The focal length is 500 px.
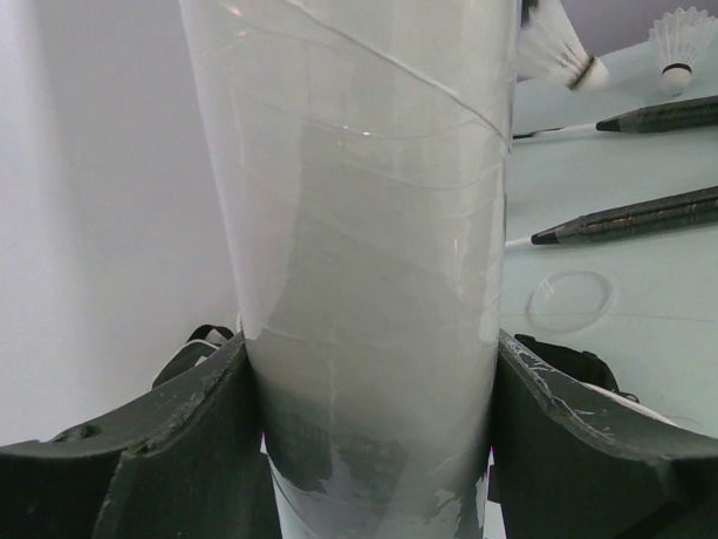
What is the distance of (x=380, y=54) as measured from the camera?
73 mm

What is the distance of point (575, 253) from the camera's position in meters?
0.425

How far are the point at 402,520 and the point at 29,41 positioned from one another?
72.8 cm

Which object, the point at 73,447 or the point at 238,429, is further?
the point at 238,429

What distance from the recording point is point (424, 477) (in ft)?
0.345

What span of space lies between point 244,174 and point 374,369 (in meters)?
0.042

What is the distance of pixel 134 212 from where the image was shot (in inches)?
27.30

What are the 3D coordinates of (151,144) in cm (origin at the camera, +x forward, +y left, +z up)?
(71.2, 28.4, 17.2)

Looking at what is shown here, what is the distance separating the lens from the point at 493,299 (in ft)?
0.343

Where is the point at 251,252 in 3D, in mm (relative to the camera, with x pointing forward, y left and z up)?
(93, 19, 3)

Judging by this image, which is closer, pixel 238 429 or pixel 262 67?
pixel 262 67

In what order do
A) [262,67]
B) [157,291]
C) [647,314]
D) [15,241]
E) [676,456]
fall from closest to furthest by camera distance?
[676,456]
[262,67]
[647,314]
[15,241]
[157,291]

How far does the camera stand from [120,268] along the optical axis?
2.228 feet

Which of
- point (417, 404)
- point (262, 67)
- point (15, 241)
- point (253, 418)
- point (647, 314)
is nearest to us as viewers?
point (262, 67)

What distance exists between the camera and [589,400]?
0.087 meters

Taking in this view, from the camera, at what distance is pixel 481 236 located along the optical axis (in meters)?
0.093

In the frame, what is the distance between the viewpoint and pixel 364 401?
0.314 feet

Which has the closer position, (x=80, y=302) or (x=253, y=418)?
(x=253, y=418)

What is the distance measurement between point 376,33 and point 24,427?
27.39 inches

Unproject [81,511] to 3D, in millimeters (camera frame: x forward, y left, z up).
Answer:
(56, 30, -26)

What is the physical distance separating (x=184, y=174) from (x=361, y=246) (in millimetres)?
716

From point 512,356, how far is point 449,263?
38mm

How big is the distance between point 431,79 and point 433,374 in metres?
0.053
